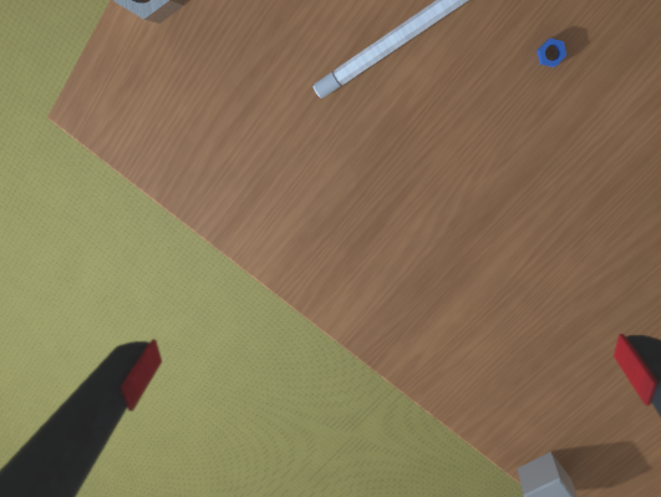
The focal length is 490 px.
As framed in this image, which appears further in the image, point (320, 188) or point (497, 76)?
point (320, 188)

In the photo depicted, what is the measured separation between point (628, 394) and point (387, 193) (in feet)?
0.679

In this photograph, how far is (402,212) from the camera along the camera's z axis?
0.303 meters

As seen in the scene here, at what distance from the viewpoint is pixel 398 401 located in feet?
3.533

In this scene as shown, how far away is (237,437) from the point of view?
1187 millimetres

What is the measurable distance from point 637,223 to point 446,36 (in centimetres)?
15.6

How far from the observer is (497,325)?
1.027 feet

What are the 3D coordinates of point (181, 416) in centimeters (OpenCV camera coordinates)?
(-34.7, 39.5, 119.8)

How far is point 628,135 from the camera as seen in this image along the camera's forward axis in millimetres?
265

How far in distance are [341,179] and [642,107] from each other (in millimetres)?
176

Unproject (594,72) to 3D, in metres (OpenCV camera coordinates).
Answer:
(0.145, -0.097, 0.259)

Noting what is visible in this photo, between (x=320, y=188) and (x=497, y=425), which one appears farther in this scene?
(x=497, y=425)

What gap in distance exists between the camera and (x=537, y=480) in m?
0.319

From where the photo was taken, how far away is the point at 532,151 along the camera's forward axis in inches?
10.93

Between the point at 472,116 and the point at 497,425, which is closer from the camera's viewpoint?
the point at 472,116

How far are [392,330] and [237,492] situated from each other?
1.093 meters

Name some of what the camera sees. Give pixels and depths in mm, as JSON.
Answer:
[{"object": "pencil", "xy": [427, 16], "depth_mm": 260}, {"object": "cube", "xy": [548, 487], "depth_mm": 311}, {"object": "nut", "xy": [559, 49], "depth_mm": 255}]

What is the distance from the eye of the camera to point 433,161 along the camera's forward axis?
290 mm
